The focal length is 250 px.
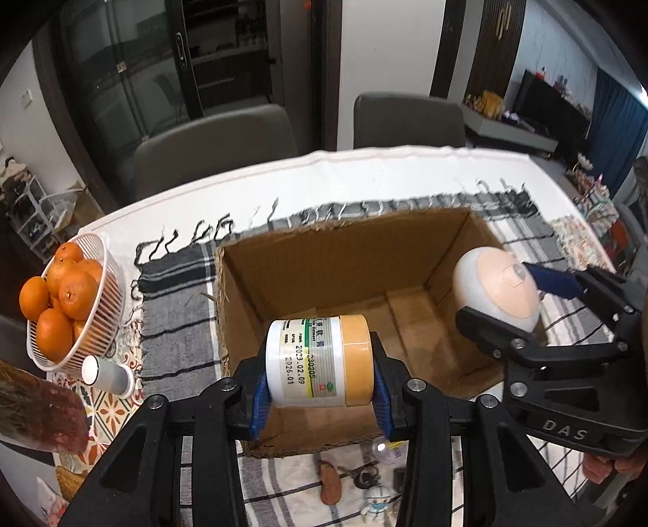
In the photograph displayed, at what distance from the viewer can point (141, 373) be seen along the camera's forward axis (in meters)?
0.251

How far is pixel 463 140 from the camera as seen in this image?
0.585 m

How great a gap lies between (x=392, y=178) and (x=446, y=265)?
261 millimetres

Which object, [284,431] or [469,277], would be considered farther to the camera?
[284,431]

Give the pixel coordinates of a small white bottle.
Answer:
(107,375)

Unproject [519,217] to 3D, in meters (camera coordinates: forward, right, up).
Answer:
(0.414, 0.440, 0.128)

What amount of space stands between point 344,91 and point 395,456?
4.709 ft

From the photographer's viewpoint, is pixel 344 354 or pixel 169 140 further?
pixel 169 140

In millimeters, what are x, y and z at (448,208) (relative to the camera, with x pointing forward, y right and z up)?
(196, 114, 60)

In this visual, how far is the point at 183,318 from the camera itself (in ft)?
0.977

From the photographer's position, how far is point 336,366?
0.086 meters

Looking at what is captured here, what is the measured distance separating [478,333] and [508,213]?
485mm

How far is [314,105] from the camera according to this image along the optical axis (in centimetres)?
126.8

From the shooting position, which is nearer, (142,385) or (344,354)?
(344,354)

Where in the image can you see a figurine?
(377,503)

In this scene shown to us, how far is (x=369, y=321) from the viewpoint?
0.294m

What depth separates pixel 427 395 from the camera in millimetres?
70

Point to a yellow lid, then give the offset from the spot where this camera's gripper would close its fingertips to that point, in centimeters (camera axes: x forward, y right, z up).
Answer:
[358, 360], offset (-4.4, 1.4, 0.4)

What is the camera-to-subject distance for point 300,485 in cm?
19.8
